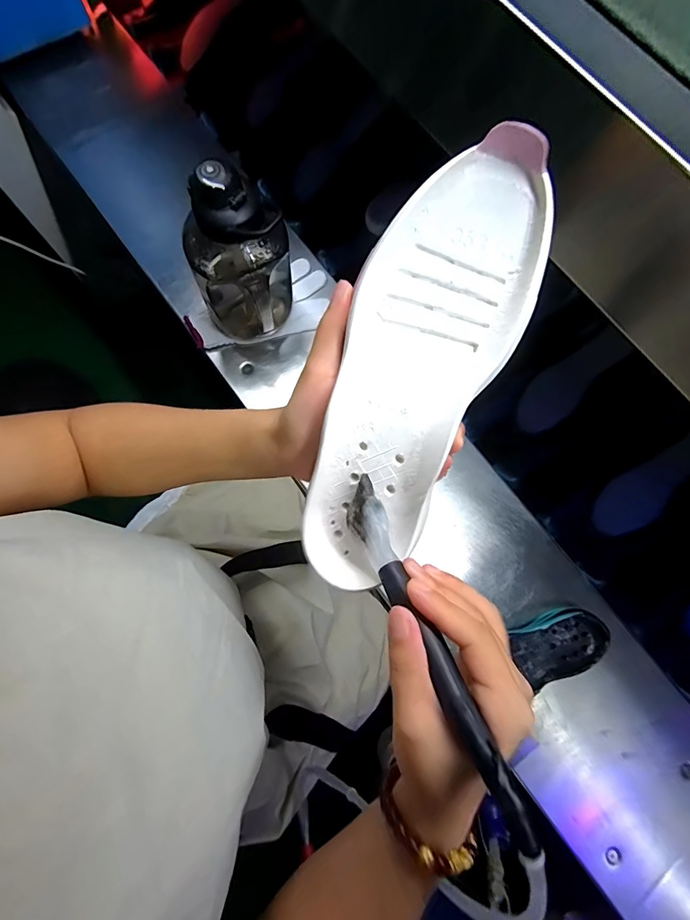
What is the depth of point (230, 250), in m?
0.48
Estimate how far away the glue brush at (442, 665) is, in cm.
20.8
